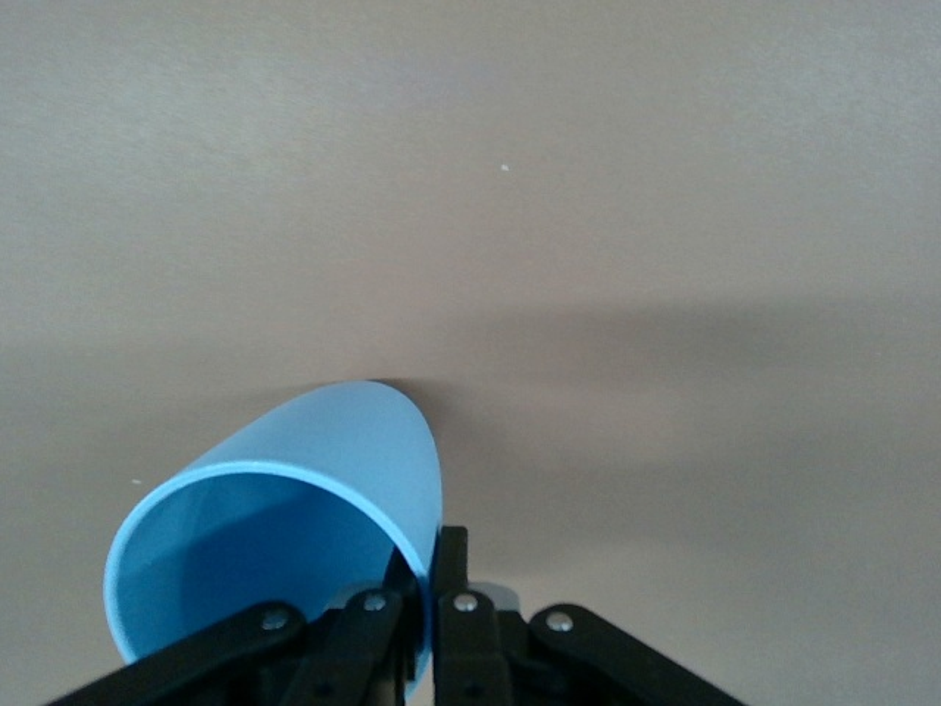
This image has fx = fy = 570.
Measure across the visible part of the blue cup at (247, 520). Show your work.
Physical size ≈ 6.9 cm
Opposite edges: (130, 514), (438, 532)
Apparent size = √((438 - 130)² + (532 - 514)²) = 309 px
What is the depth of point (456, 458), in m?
0.238
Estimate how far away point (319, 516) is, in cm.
19.9
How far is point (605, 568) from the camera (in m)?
0.250
